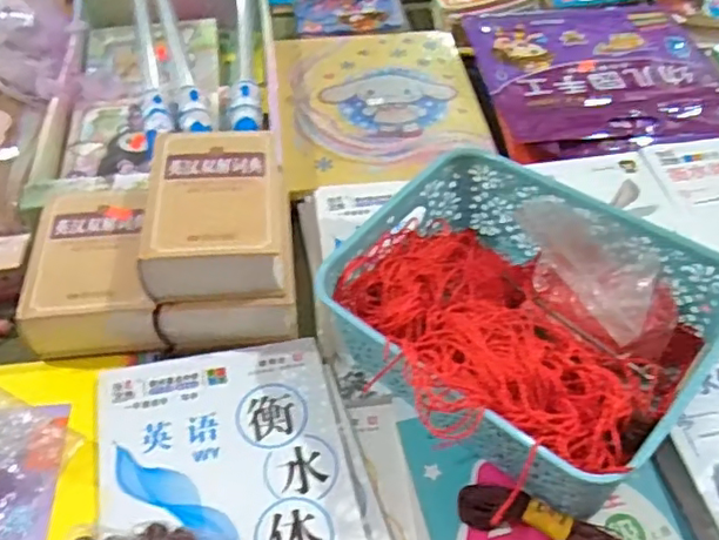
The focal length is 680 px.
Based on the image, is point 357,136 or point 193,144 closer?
point 193,144

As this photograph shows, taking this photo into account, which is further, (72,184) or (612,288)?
(72,184)

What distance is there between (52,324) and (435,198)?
344 mm

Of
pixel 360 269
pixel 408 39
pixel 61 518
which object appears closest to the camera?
pixel 61 518

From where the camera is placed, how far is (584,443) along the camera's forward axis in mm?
438

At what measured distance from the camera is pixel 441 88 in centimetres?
84.4

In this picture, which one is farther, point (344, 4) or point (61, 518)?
point (344, 4)

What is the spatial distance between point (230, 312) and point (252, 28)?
1.435 feet

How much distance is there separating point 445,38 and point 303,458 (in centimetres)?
63.0

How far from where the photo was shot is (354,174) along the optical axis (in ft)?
2.457

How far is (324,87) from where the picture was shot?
85.1cm

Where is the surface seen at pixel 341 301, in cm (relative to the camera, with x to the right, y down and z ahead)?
(-1.5, 2.5, 55.3)

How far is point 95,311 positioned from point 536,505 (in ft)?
1.228

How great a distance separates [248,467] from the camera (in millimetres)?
521

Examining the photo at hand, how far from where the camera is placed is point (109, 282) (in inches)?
22.35

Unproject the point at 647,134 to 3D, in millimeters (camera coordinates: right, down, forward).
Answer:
(326, -154, 766)

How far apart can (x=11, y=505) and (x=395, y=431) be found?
11.39 inches

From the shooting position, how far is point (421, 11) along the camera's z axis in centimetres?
103.7

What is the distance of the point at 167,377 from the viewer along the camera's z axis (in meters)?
0.566

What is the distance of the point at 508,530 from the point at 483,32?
651 millimetres

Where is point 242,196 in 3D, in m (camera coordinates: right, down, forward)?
(-0.096, -0.060, 0.554)

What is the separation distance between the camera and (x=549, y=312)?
1.810 feet

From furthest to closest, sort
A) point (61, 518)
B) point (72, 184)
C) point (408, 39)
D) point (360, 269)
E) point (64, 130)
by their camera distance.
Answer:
point (408, 39)
point (64, 130)
point (72, 184)
point (360, 269)
point (61, 518)
